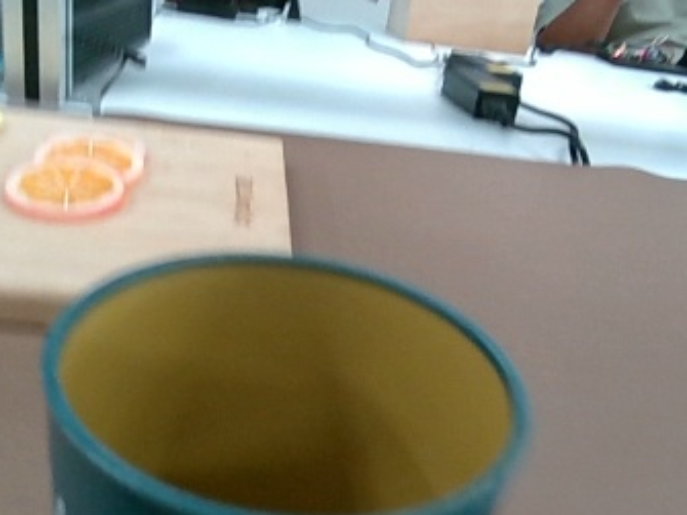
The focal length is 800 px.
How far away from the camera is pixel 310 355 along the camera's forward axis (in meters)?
0.168

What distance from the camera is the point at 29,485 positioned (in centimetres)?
22.9

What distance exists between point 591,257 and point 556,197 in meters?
0.102

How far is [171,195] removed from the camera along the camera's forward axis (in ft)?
1.345

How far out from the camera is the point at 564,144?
2.442 ft

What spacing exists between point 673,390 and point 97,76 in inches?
21.88

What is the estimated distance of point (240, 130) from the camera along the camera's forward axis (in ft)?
2.023

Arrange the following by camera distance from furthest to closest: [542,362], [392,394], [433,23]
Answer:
[433,23], [542,362], [392,394]

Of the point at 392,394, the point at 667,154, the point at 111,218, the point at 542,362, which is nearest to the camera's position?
the point at 392,394

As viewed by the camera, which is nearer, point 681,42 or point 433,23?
point 433,23

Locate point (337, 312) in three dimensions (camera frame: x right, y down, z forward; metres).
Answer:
(-0.001, 0.012, 0.165)

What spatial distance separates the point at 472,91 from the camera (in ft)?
2.625

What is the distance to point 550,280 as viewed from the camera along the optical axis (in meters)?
0.425

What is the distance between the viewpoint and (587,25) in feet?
4.578

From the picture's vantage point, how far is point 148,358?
0.153m

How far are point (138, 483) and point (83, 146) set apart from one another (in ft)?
1.230

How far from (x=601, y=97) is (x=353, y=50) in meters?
0.316

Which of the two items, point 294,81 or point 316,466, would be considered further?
point 294,81

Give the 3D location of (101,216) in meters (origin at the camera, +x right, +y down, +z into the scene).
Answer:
(-0.113, -0.019, 0.372)

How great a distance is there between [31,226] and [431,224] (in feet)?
0.740

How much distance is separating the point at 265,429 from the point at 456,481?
0.156 feet

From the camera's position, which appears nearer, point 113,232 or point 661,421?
point 661,421

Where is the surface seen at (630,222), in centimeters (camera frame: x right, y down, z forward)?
(19.2, -2.3, 53.4)
